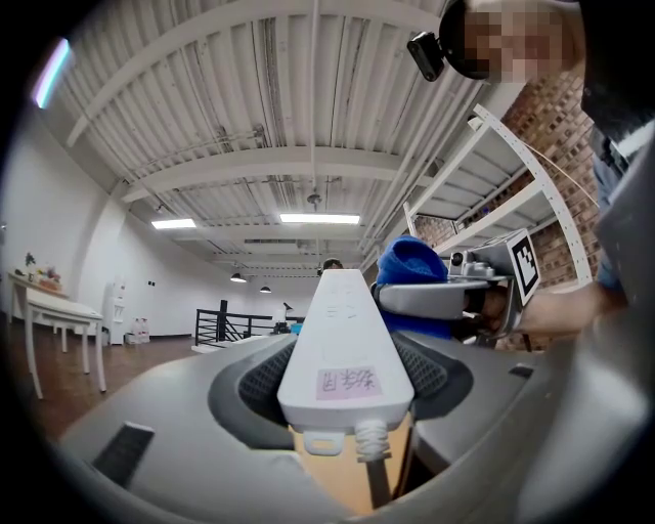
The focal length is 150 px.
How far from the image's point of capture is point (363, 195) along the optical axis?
2411 mm

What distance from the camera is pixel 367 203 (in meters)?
2.57

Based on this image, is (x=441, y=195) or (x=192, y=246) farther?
(x=192, y=246)

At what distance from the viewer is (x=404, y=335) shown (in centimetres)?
8.8

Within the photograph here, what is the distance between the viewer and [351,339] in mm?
92

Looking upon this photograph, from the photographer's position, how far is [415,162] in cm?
161.0

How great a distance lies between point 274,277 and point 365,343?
4.57 meters

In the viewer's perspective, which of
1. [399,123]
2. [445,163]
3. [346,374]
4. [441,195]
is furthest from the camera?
[445,163]

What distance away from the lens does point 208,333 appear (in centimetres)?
244.7

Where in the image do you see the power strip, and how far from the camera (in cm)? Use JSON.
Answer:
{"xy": [344, 337], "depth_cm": 9.4}

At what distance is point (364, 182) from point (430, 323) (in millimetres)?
2374

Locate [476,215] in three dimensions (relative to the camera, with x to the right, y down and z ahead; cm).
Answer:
(136.5, -42.2, 116.0)

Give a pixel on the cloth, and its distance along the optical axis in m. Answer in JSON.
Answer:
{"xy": [409, 269], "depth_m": 0.121}

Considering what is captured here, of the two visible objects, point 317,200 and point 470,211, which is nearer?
point 470,211

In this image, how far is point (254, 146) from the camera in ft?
4.96

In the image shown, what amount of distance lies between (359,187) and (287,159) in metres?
1.16

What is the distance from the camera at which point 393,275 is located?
12.9 centimetres

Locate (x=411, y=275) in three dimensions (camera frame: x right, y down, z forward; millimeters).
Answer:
(63, 14, 121)

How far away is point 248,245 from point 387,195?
10.515 feet
